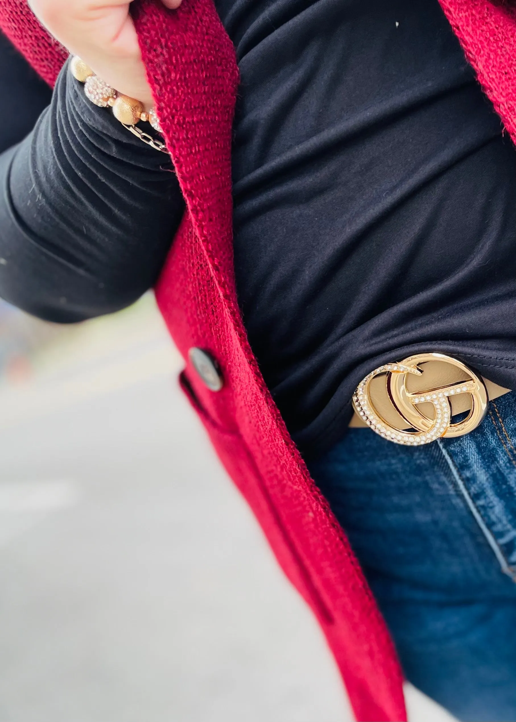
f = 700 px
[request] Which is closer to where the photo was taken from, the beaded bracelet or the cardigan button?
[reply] beaded bracelet
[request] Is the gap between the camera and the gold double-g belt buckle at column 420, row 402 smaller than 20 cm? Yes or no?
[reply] No.
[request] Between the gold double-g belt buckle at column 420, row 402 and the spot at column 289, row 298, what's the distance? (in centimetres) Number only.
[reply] 8.3
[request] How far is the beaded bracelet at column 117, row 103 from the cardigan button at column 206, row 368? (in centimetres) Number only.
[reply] 14.8
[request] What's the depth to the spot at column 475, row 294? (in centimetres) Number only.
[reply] 32.6
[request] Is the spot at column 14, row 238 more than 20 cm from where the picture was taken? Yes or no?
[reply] Yes.
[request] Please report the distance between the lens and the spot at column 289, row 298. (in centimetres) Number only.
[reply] 34.9
